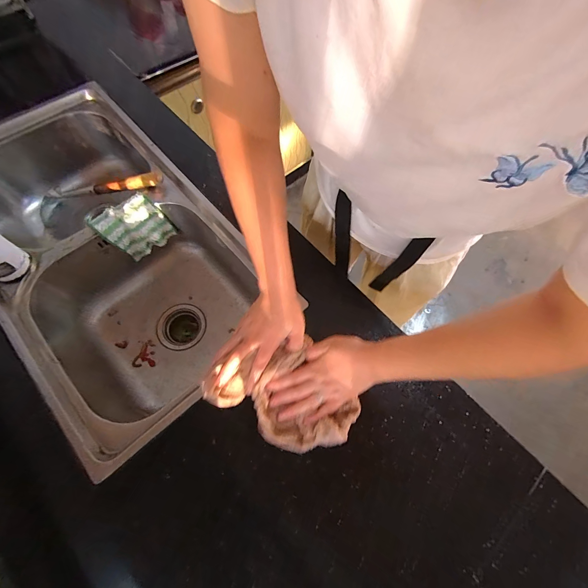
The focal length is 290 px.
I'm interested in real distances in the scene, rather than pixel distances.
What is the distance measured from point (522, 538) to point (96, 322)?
83.4 cm

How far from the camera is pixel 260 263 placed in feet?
1.410

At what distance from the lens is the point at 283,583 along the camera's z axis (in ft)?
1.169

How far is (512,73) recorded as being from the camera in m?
0.152

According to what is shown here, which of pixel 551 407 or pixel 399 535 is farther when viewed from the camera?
pixel 551 407

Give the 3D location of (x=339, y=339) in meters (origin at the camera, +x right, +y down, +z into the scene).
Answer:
(0.067, 0.067, 0.424)

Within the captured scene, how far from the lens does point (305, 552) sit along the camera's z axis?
0.372m

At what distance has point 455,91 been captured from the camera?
17.3 centimetres

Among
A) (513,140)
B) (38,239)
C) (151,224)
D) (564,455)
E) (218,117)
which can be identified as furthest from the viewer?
(564,455)

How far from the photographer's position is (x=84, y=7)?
955 millimetres

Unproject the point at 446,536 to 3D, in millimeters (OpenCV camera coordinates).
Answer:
(204, 325, 387)

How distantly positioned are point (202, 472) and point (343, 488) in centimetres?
19.8

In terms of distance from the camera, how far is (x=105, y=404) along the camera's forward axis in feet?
1.915

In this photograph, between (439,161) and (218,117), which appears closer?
(439,161)

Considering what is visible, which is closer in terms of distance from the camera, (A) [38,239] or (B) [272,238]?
(B) [272,238]

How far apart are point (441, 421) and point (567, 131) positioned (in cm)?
40.5

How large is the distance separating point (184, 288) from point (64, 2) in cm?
97.6

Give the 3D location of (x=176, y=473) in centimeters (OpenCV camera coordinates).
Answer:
(-16.1, 24.8, 40.6)

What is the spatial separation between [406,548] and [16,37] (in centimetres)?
139.9

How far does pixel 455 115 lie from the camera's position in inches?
7.24

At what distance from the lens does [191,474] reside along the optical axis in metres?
0.406

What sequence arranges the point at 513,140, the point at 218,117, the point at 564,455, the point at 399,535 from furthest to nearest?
1. the point at 564,455
2. the point at 399,535
3. the point at 218,117
4. the point at 513,140

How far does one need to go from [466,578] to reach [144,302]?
75.0 cm
